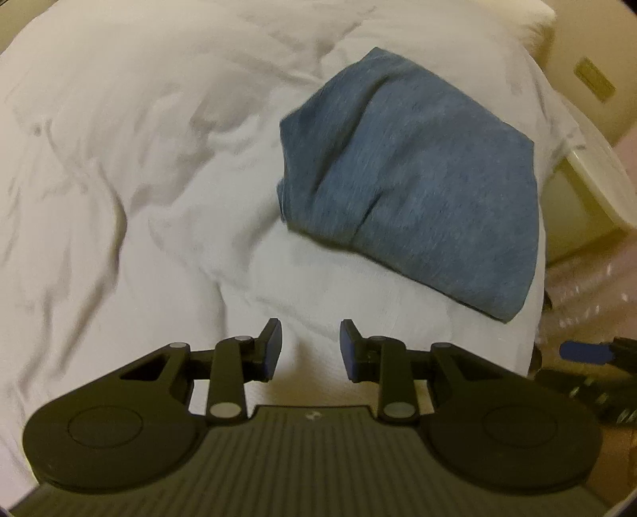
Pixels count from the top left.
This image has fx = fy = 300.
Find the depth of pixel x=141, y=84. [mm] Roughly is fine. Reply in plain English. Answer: Seen from the camera, pixel x=141, y=84 lies at a depth of 250 mm.
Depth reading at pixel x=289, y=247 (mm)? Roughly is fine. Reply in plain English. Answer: Relative to the camera, pixel x=289, y=247 sits at a depth of 245 mm.
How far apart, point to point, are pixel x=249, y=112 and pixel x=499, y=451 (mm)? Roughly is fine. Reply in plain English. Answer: Pixel x=249, y=112 and pixel x=499, y=451 are 336 mm apart.
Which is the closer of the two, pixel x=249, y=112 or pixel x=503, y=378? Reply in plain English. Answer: Comparing pixel x=249, y=112 and pixel x=503, y=378, the smaller distance from the camera belongs to pixel x=503, y=378.
